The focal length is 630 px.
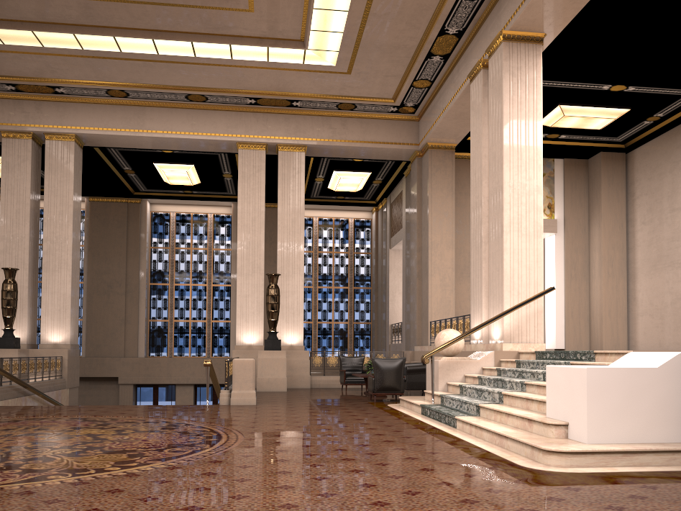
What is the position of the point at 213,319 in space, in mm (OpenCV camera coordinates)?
(-4685, 2360, 23420)

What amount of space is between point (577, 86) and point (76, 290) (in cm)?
1283

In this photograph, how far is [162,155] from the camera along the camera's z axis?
61.0 ft

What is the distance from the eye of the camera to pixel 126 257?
22800 mm

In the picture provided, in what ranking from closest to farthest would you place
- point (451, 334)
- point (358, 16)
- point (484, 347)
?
point (451, 334), point (484, 347), point (358, 16)

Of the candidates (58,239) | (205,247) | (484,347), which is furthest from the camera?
(205,247)

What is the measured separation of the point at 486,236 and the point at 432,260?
4.70 meters

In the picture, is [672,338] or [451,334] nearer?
[451,334]

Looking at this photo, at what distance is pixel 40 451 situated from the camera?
228 inches

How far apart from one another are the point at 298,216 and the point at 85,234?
9903mm

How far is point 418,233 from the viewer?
17.2m

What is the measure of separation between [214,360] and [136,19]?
40.5 ft

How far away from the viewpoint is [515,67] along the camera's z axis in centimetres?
1109

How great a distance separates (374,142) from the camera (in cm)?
1721

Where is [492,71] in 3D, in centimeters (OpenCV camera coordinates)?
(269, -321, 1155)

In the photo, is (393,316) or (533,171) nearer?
(533,171)

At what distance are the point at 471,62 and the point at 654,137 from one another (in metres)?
6.20

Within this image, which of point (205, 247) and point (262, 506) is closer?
point (262, 506)

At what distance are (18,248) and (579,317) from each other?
1477cm

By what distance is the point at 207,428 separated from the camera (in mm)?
7570

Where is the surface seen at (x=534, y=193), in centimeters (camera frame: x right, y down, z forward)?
(327, -104, 1080)

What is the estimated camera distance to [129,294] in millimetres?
22605

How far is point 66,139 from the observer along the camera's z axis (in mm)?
16471
